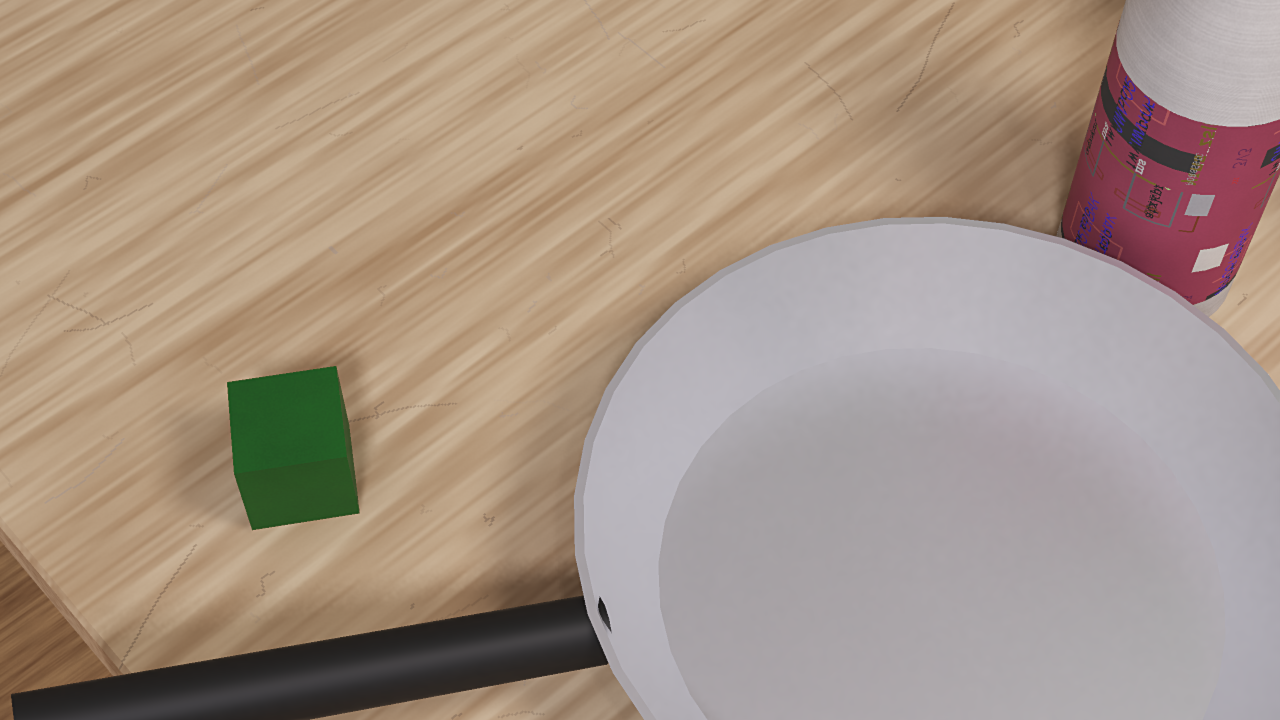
The range from the camera to the cube at pixel (292,448) is 62.0cm.
The depth at the spot at (1089,102) is 75.7cm.
The camera is separated from the spot at (1065,70) by 76.7cm.
The depth at the spot at (1116,247) is 66.5cm.
